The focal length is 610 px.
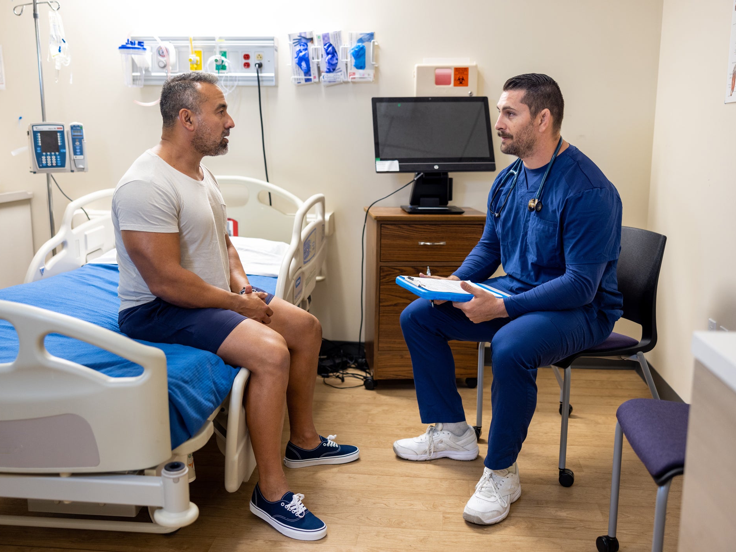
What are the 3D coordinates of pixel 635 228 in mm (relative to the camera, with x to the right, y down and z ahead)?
(967, -172, 2238)

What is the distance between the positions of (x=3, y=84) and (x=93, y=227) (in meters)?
0.93

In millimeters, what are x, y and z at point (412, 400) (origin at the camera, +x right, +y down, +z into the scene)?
(201, 559, 2751)

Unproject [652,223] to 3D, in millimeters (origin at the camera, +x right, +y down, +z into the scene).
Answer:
(1394, -259, 3027)

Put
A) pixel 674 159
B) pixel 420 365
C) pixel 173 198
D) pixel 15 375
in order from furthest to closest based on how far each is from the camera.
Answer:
pixel 674 159 → pixel 420 365 → pixel 173 198 → pixel 15 375

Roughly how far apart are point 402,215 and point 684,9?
150 centimetres

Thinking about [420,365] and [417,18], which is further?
[417,18]

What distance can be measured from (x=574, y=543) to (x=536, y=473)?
0.39 metres

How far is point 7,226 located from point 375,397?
2.00 metres

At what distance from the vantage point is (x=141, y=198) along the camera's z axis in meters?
1.68

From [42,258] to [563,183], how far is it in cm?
212

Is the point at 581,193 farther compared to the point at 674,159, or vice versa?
the point at 674,159

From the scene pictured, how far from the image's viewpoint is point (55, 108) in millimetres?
3148

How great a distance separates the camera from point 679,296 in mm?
2636

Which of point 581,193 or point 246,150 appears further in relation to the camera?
point 246,150

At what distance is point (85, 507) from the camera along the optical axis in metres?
1.65

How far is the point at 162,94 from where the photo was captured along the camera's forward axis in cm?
190

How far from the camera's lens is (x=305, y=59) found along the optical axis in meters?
2.98

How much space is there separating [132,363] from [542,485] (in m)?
1.36

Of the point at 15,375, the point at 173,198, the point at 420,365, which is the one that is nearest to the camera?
the point at 15,375

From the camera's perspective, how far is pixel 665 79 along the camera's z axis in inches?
113

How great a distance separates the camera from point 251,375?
1762mm

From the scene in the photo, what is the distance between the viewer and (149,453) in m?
1.36
